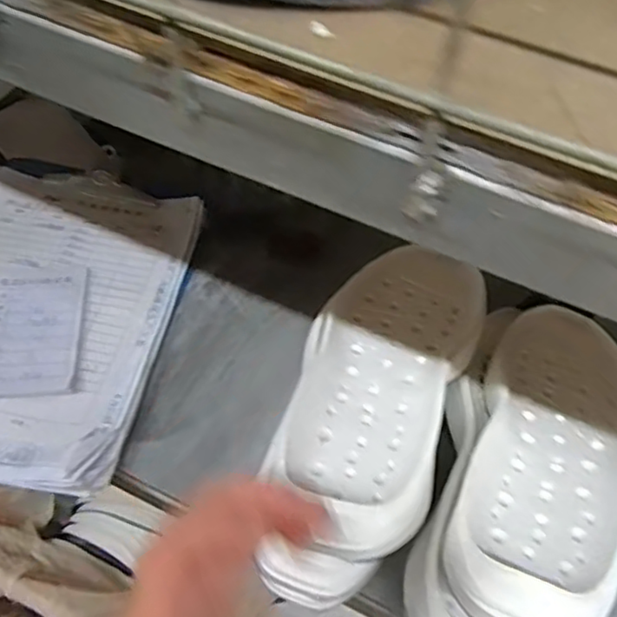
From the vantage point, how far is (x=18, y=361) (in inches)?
21.28

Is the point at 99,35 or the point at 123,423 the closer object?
the point at 99,35

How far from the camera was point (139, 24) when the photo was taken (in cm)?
16.3

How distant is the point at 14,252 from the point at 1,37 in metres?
0.469

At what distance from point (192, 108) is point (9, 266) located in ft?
1.632

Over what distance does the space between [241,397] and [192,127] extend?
1.258 ft

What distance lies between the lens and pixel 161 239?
2.091 feet

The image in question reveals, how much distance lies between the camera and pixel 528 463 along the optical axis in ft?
1.280

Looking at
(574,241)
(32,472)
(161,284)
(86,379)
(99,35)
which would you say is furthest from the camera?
(161,284)

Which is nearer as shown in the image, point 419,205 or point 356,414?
point 419,205

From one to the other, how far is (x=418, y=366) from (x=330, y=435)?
9.3 cm

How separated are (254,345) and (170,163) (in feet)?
0.858

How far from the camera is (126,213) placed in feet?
2.144

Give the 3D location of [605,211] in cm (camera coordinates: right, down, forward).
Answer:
(6.6, -2.2, 14.1)

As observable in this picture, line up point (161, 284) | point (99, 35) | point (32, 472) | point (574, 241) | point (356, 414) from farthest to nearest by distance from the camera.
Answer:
point (161, 284), point (32, 472), point (356, 414), point (99, 35), point (574, 241)

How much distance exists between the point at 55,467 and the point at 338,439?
223 millimetres

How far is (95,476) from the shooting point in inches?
18.87

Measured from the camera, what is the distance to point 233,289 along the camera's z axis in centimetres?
61.7

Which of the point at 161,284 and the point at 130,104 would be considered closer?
the point at 130,104

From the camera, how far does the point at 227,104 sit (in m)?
0.169

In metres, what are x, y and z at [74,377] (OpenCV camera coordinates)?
(-0.189, 0.055, 0.535)

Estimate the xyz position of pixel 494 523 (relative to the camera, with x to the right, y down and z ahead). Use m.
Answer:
(0.101, 0.116, 0.348)

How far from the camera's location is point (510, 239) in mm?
158
